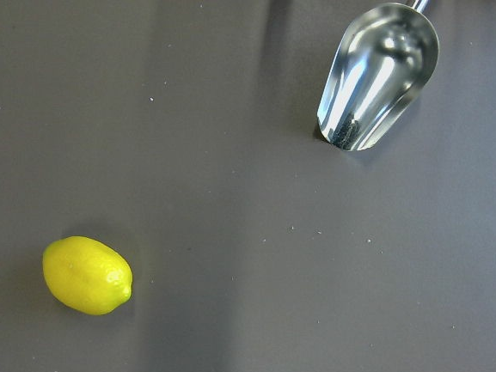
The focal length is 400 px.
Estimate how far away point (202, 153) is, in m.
0.41
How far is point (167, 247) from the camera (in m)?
0.41
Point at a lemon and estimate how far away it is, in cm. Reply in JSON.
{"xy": [86, 274], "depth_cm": 35.4}
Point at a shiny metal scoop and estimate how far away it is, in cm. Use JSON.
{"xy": [384, 64], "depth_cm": 39.5}
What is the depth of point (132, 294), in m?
0.41
